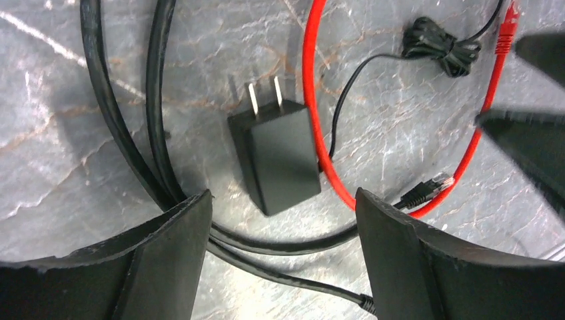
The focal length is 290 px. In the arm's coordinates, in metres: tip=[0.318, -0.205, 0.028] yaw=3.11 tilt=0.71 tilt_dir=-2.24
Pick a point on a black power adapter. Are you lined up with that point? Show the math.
Black power adapter: at (271, 128)
Where the gripper would land if lowered straight down: (283, 196)
Offset right in the image: about -0.009 m
Offset up in the image: about 0.038 m
Image right, in the arm's axes = (cos(yaw), sin(yaw)) = (cos(3.11), sin(3.11)) = (-1.000, 0.032)
Image up, in the arm's axes = (-sin(yaw), cos(yaw)) = (-0.032, -1.000)
Move = offset right * image right + offset up * image up = -0.009 * (-1.000, 0.032) + 0.038 * (-0.032, -1.000) = (0.008, -0.038) m
Target = tip + move = (0.318, -0.205) + (0.008, -0.038) = (0.326, -0.243) m
Distance to move = sqrt(0.008^2 + (-0.038)^2) = 0.039 m
Lined up (within 0.02 m)? 0.039 >= 0.02, so no
